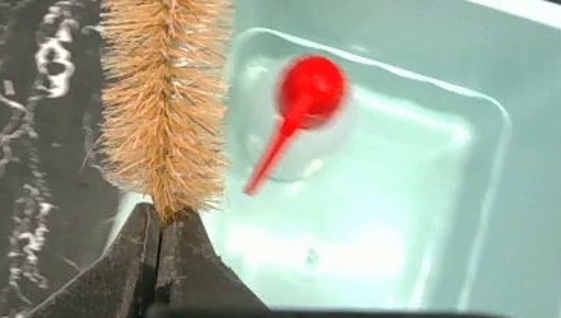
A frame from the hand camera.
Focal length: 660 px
**Which has the lower depth value, the point at (188, 123) or the point at (420, 183)?
Options: the point at (188, 123) | the point at (420, 183)**
the point at (188, 123)

**I'm trying to tell which is farther from the camera, the point at (490, 40) or the point at (437, 117).
Options: the point at (490, 40) | the point at (437, 117)**
the point at (437, 117)

**How far from the camera would you say the point at (416, 293) is?
Options: 8.2 in | 17.5 in**
17.5 in

**Please determine whether the point at (519, 159) is closer to the camera than the point at (188, 203).
Options: Yes | No**
No

**Using depth, how far is the point at (437, 117) from the point at (416, 293)?
Options: 4.6 in | 10.1 in**
4.6 in

**distance the point at (420, 183) and the point at (490, 40)
Options: 4.8 in | 3.3 in**
4.8 in

